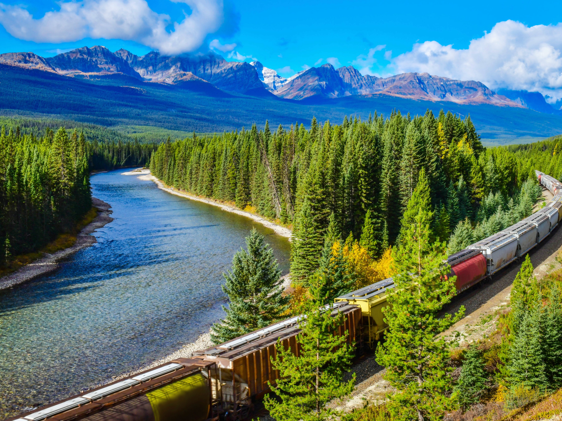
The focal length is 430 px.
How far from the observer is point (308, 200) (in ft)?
176

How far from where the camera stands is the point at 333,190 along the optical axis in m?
57.2

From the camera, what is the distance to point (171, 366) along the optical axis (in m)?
19.6

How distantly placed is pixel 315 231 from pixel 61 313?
1035 inches

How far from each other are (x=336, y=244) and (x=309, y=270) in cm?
565

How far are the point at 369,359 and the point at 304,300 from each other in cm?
684

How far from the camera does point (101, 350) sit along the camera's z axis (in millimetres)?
33320

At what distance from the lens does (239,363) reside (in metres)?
20.2

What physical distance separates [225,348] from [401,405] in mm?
8656

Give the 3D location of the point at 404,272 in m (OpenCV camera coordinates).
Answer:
(5.84, 2.94, 20.16)

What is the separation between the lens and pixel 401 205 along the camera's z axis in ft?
207

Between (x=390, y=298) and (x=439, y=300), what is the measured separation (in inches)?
583

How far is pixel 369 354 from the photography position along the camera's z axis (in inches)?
1084

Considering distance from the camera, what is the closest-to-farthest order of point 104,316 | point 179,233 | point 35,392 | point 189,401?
1. point 189,401
2. point 35,392
3. point 104,316
4. point 179,233

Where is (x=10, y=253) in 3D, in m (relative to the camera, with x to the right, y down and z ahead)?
(-34.63, 5.57, 57.54)

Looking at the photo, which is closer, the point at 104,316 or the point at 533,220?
the point at 104,316

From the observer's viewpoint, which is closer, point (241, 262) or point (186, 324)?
point (241, 262)

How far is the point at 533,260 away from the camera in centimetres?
4785

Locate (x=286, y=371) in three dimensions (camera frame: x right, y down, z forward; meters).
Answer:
(0.22, 6.47, 17.45)

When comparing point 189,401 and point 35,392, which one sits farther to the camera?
point 35,392

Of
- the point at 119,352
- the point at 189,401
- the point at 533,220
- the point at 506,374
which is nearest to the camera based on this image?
the point at 189,401

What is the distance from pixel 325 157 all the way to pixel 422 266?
47.4 m

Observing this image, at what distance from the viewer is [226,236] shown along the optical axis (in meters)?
75.7
